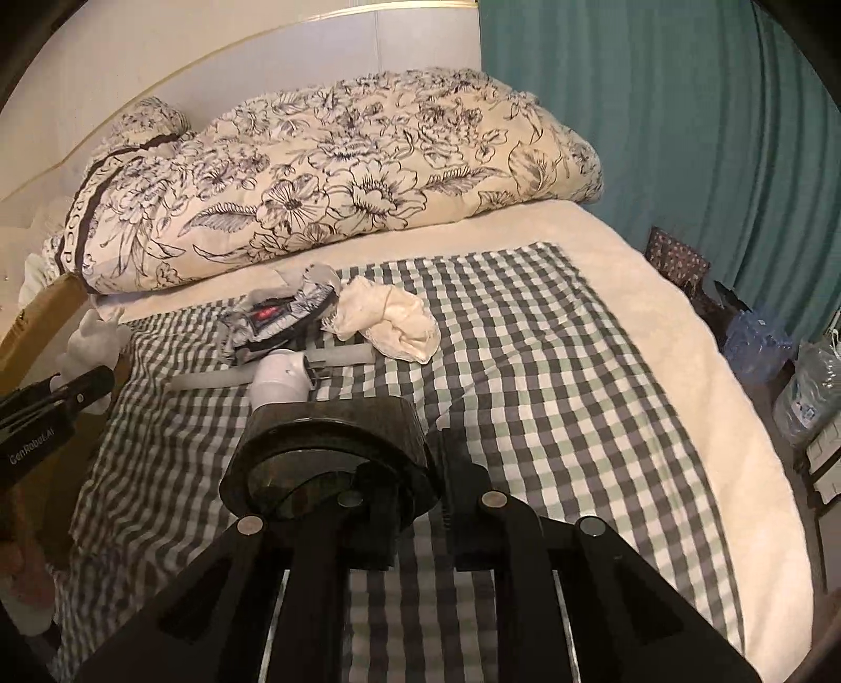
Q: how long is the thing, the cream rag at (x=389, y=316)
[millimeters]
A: 84 millimeters.
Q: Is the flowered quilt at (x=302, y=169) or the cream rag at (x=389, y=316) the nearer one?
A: The cream rag.
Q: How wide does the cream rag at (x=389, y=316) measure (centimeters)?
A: 5.0 centimeters.
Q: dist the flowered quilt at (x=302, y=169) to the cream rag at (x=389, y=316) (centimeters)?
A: 31.2 centimeters.
